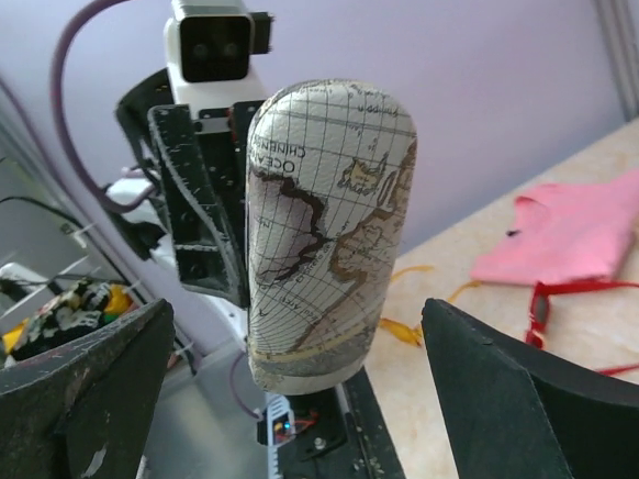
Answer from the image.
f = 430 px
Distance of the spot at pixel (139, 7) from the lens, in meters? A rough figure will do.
Around 0.66 meters.
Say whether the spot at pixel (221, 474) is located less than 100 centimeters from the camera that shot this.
yes
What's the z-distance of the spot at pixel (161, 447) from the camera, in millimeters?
It's 728 millimeters away.
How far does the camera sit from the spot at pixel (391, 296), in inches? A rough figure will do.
Depth: 30 inches.
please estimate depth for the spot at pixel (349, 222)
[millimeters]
The camera is 152 millimeters from the spot at pixel (349, 222).
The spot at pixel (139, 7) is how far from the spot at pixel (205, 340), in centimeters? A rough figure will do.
Best guess: 62 centimeters.
